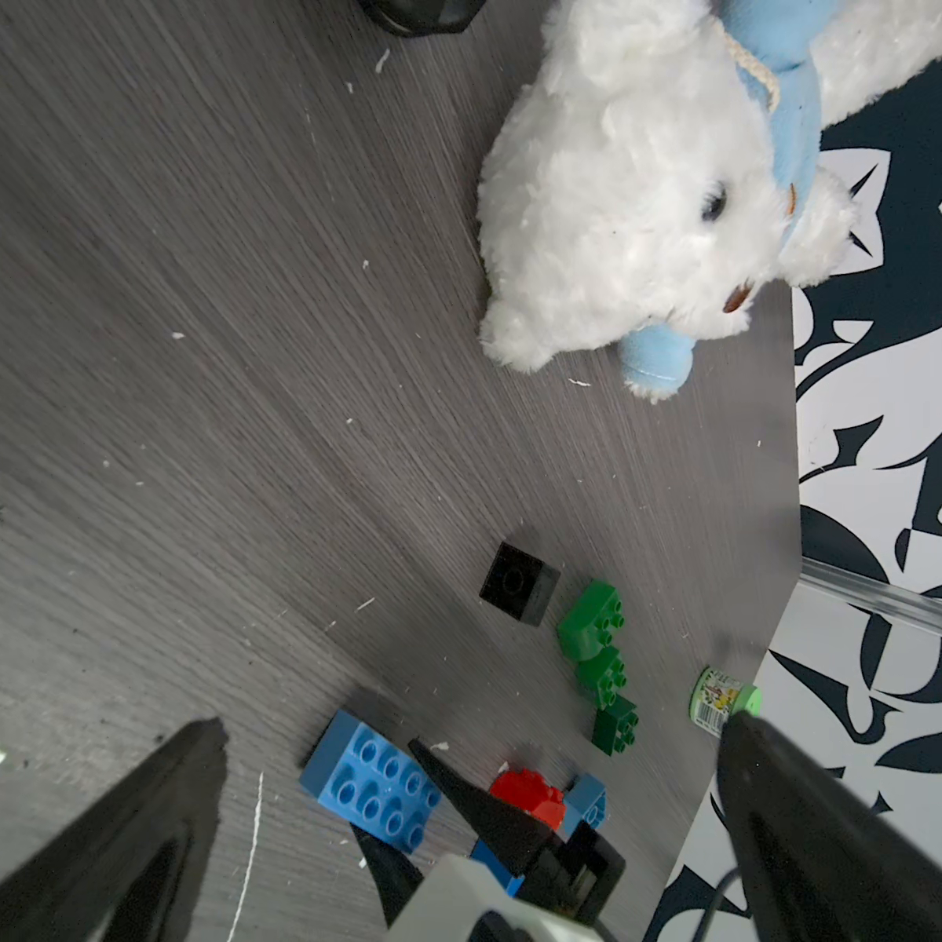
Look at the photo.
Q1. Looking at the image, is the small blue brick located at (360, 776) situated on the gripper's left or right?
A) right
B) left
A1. B

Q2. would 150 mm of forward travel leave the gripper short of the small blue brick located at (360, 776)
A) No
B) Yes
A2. A

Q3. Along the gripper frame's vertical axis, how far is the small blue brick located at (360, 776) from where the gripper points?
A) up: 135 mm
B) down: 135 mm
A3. B

